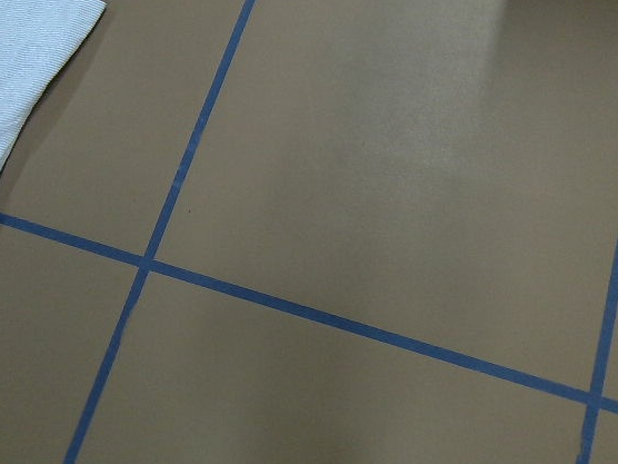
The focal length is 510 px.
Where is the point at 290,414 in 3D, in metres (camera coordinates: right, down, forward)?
(-0.015, 0.153, 0.434)

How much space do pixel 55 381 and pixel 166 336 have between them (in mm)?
103

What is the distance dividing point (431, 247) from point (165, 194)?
0.251 meters

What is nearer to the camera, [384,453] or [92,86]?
[384,453]

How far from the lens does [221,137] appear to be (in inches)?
19.39

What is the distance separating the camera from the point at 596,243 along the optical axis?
17.63 inches

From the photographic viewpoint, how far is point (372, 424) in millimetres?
429

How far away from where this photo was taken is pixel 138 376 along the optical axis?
44.9cm

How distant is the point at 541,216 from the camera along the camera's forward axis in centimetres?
45.6

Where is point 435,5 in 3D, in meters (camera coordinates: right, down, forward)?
(0.127, -0.228, 0.508)

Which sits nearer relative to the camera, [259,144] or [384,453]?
[384,453]

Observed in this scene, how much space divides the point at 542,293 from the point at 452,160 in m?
0.141

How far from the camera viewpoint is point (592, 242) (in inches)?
17.65

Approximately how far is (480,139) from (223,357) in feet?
1.001

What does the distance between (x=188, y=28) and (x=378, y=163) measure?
24.0cm

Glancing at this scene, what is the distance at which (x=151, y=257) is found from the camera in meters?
0.471

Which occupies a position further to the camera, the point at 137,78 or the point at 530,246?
the point at 137,78

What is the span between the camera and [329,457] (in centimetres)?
42.5

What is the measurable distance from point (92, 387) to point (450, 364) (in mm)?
307

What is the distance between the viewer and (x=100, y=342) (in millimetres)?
458

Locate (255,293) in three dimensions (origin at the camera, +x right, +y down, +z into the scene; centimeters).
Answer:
(-4.8, 5.4, 45.8)
